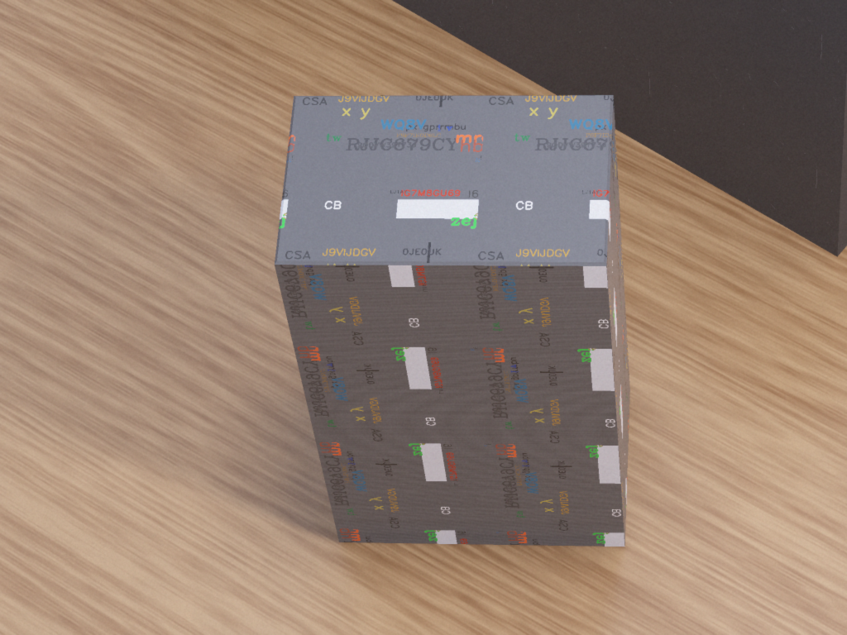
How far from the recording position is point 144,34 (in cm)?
110.4

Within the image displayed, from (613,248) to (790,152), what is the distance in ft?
0.484

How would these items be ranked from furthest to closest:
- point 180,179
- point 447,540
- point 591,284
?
point 180,179, point 447,540, point 591,284

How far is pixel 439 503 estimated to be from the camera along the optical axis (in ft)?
3.103

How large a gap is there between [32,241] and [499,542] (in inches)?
8.51

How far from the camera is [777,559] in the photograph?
95.5cm

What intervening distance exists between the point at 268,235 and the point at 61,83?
0.111 meters

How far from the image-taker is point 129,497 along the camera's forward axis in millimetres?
990

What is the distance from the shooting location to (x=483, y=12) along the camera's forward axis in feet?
3.484

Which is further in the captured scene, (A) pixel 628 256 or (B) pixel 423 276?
(A) pixel 628 256

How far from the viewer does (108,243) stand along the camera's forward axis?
1.051 m

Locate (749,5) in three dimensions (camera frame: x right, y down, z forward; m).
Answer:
(0.106, -0.102, 0.942)

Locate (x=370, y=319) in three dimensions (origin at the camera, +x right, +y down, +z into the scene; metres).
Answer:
(-0.016, 0.001, 0.856)

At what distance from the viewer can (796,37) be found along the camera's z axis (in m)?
0.937

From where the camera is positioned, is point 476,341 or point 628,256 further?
point 628,256

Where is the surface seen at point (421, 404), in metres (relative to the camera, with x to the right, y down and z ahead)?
(-0.001, 0.027, 0.895)

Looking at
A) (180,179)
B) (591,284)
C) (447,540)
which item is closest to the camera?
(591,284)

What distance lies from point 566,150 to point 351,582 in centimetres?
19.2

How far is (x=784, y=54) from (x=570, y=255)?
0.522 feet

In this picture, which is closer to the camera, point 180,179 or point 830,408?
point 830,408

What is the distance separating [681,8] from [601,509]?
171 millimetres

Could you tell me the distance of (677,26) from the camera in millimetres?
980

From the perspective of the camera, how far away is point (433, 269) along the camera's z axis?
0.832 meters
